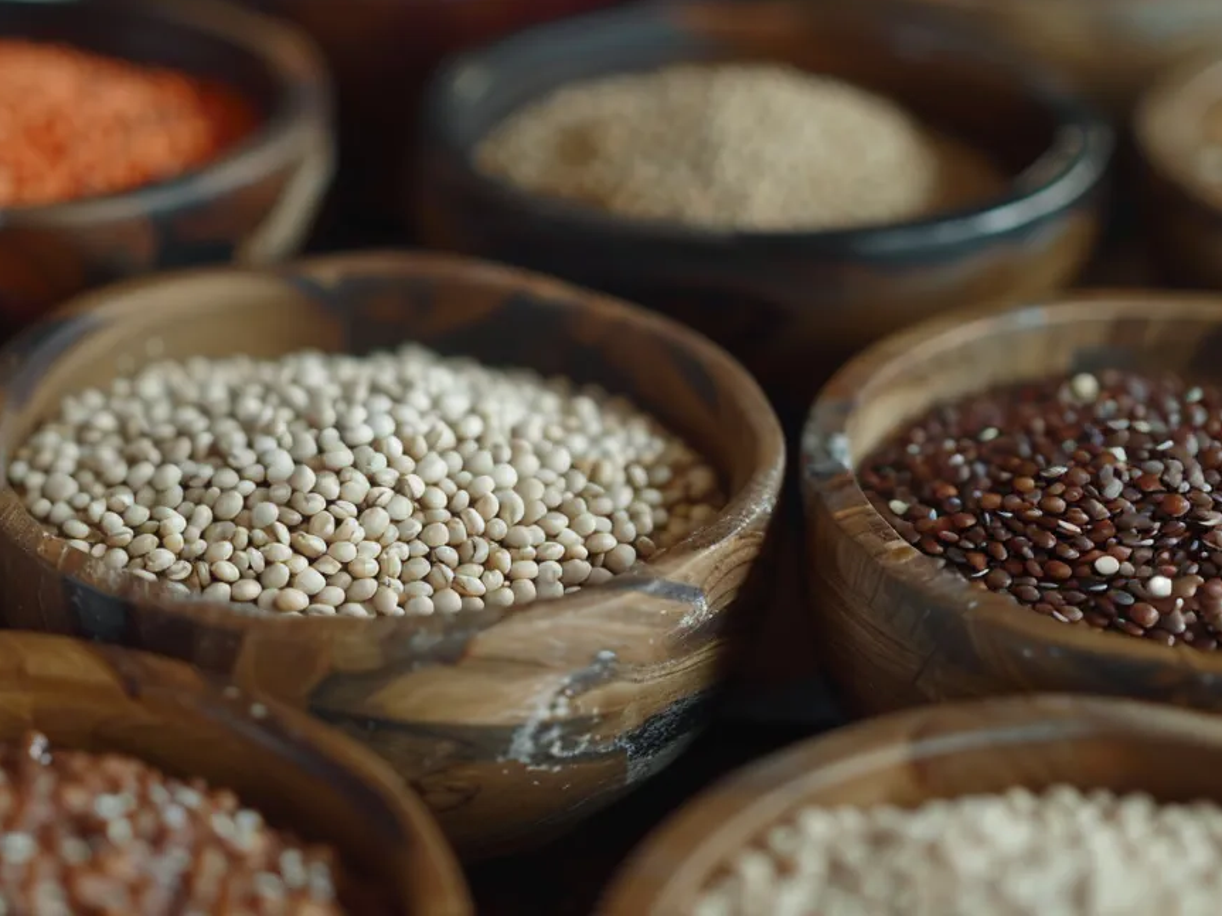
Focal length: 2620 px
Input: The pile of seeds in bowl near (360, 483) length, in meters? No need to be exact. Digits only.
Output: 0.10
Input: I want to know how far the pile of seeds in bowl near (360, 483) is from the camera. Answer in meters. No need to be exact. Digits only.
Output: 0.37
